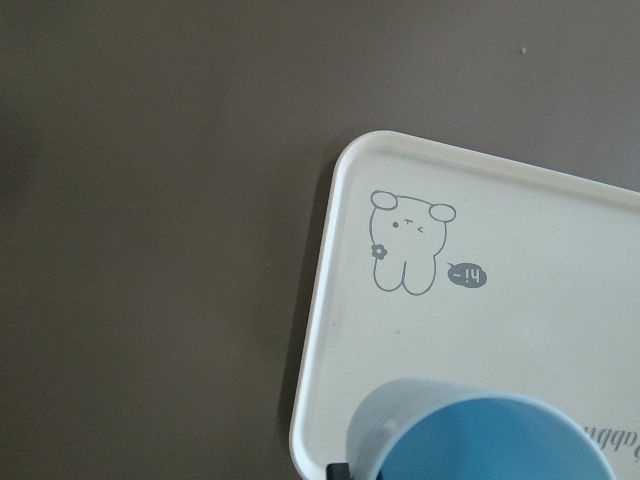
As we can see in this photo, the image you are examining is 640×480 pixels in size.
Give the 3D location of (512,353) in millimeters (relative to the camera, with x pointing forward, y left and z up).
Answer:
(313, -129, -74)

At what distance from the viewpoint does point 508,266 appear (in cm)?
31.7

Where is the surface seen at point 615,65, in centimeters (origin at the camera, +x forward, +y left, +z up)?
(35.1, -22.4, 13.4)

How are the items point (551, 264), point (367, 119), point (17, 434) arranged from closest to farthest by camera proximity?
point (17, 434)
point (367, 119)
point (551, 264)

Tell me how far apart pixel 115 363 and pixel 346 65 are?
0.755ft

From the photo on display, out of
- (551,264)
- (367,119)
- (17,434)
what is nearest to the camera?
(17,434)

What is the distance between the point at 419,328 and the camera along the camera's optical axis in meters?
0.300

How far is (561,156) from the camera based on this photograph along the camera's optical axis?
0.334 m

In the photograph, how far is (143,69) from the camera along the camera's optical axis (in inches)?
10.87

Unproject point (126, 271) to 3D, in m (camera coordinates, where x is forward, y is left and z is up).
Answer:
(0.266, 0.111, -0.016)

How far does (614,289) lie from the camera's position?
33.4cm

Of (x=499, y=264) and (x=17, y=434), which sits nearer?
(x=17, y=434)

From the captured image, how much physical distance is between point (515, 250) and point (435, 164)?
8.1cm

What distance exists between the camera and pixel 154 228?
271 mm

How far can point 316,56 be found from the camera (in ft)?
0.984

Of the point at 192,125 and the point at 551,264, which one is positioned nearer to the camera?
the point at 192,125

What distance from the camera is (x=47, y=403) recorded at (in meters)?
0.252

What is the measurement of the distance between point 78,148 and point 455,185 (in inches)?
9.22

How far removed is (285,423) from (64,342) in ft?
0.437

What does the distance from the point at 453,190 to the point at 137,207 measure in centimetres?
20.0

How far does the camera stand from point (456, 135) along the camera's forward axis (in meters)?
0.317

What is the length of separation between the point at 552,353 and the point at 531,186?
0.381 feet

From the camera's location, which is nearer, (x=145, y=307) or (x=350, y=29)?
(x=145, y=307)
